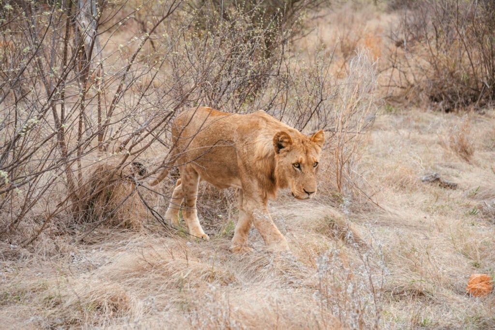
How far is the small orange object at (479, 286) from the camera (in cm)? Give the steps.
Opposite edges: (466, 286), (493, 286)
Actual size ≈ 21.0 cm
Apparent size = 493 - 466 = 27 px
Focal length ≈ 1120 px
Depth = focal length × actual size / apparent size = 1120 × 21.0 / 27 = 871.1 cm
